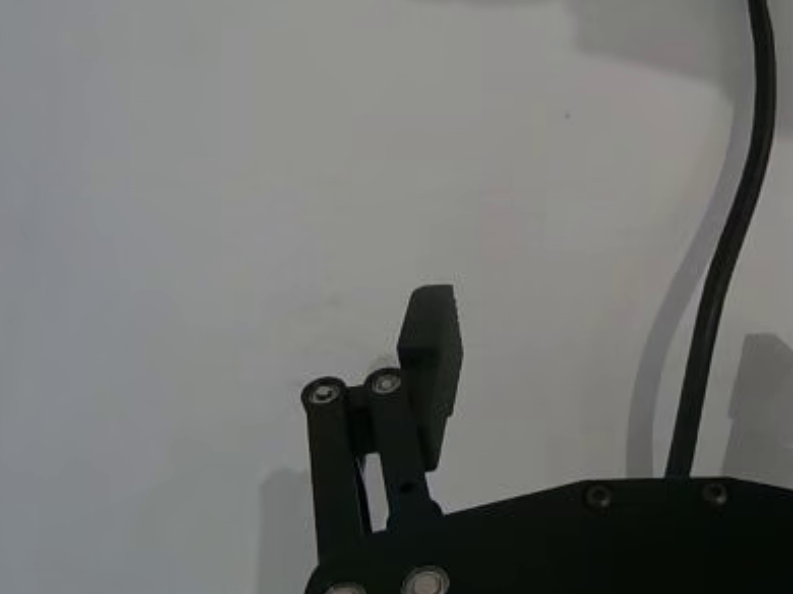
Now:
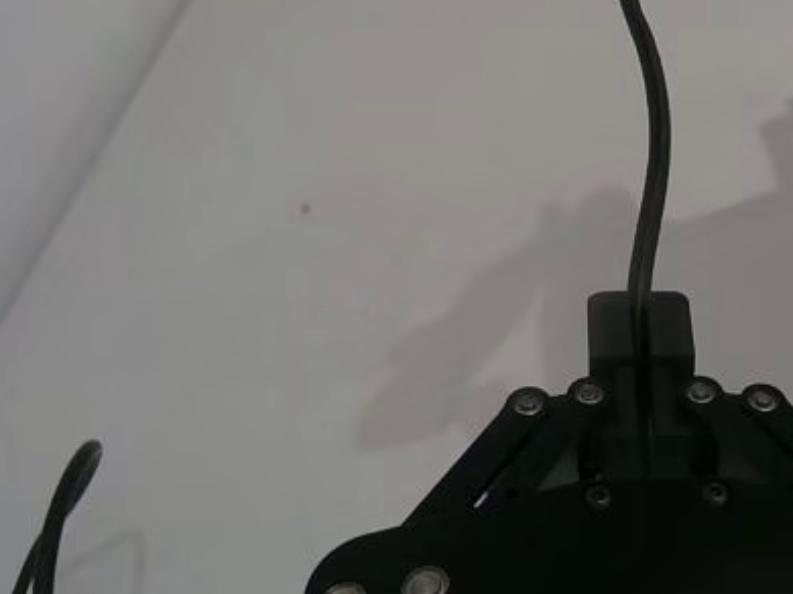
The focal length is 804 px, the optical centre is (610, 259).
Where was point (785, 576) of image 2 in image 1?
on the gripper
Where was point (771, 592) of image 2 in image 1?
on the gripper
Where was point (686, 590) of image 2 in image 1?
on the gripper
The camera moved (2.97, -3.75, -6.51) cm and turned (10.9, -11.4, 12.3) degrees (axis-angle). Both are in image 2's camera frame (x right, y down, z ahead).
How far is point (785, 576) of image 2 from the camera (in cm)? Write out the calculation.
Match in image 1: it moves with the camera, so can't triangulate
Depth by eye ~ 10.7 cm
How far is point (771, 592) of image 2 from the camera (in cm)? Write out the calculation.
Match in image 1: it moves with the camera, so can't triangulate
Depth by eye ~ 10.5 cm
